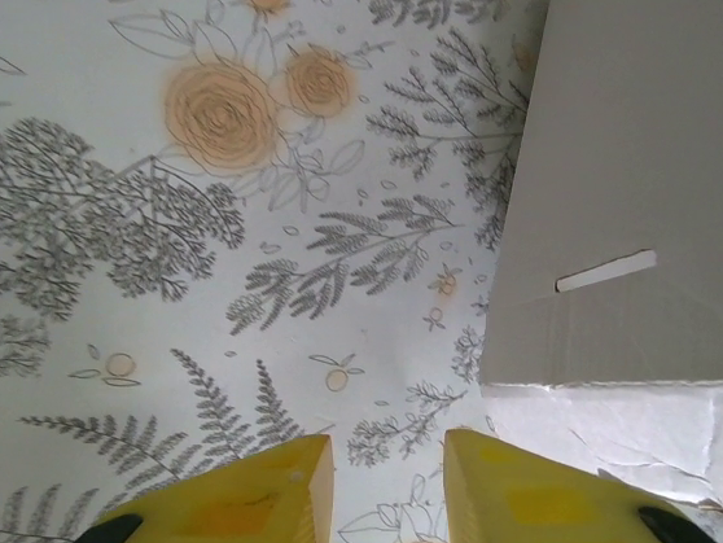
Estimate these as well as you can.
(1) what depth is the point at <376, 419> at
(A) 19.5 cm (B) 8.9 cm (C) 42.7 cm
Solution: A
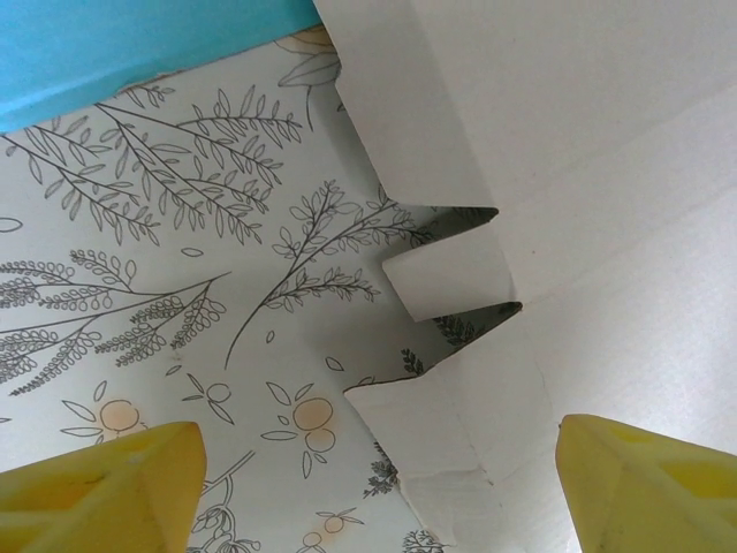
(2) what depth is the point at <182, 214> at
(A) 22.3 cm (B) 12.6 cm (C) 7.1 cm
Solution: B
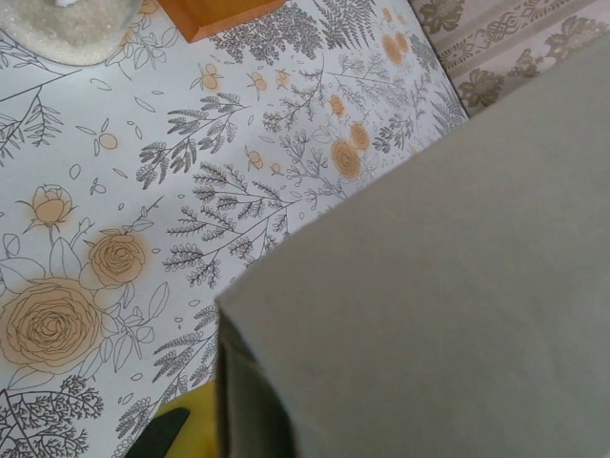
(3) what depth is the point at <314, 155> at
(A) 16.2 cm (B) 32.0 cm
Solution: B
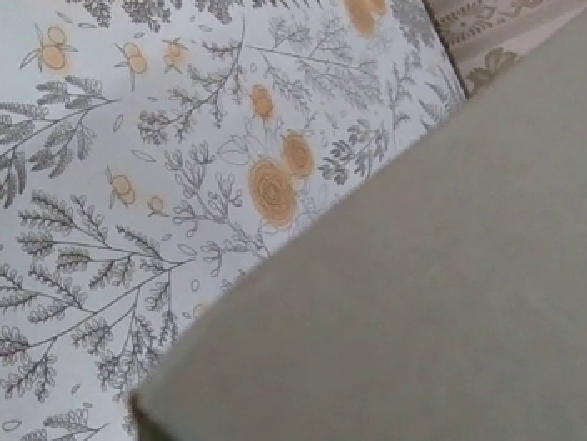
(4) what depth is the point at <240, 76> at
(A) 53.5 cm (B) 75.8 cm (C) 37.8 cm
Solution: C
